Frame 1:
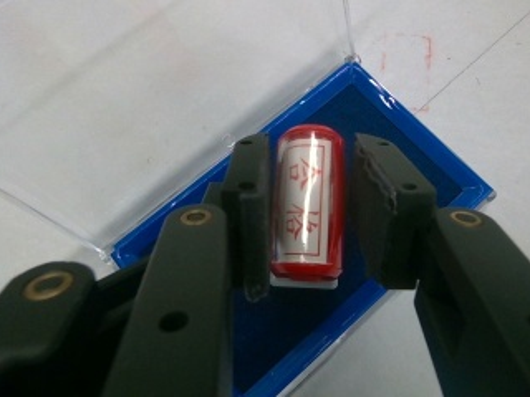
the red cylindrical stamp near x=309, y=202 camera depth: 10.1 cm.
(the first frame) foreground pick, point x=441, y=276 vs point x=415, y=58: Point x=441, y=276.
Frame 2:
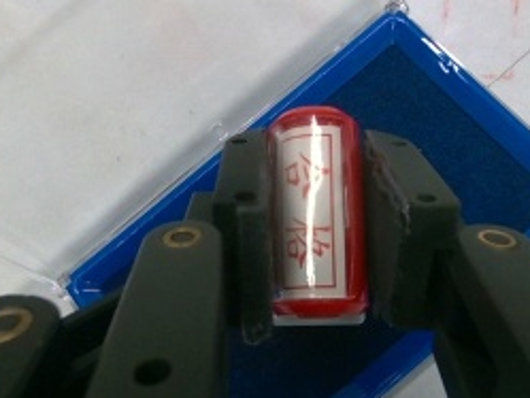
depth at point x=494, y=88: 14.7 cm.
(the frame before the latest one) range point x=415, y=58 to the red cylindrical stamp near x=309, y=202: 12.0 cm.
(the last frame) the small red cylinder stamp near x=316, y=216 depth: 10.2 cm.
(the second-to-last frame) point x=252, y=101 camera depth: 17.6 cm.
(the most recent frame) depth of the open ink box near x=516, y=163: 12.6 cm.
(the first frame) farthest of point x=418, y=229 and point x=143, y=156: Point x=143, y=156.
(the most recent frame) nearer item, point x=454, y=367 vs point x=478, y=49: Point x=454, y=367.
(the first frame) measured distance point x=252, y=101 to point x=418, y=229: 11.8 cm.
